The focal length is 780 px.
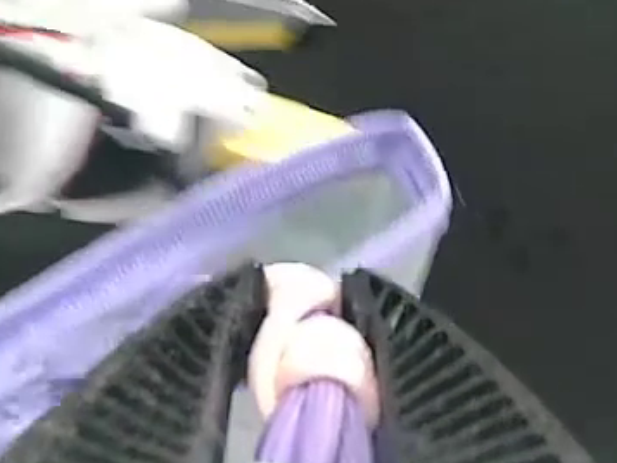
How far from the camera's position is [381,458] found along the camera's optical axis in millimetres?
104

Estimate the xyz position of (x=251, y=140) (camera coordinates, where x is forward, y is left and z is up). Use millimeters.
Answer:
(183, 13, 21)

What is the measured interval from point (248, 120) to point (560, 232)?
0.707 ft

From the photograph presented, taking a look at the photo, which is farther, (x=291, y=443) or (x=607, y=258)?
(x=607, y=258)

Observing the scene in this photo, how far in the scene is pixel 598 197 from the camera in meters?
0.363

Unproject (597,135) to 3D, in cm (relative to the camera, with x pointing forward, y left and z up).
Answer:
(36.7, -14.0, 4.6)

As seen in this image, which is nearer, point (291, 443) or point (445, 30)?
point (291, 443)

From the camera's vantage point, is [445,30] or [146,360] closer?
[146,360]

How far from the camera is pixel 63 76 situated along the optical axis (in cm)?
16.3

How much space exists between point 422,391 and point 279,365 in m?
0.021

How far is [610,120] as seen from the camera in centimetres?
37.1

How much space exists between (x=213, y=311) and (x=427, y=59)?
0.252 m

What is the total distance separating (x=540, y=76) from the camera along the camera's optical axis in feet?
1.187

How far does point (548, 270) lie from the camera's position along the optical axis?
0.349 meters

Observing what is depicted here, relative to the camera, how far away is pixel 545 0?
1.210 feet

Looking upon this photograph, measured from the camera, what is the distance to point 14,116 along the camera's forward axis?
166mm

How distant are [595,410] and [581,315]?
41 millimetres

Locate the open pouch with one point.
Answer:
(158, 247)

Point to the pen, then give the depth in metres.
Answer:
(310, 448), 0.101 metres
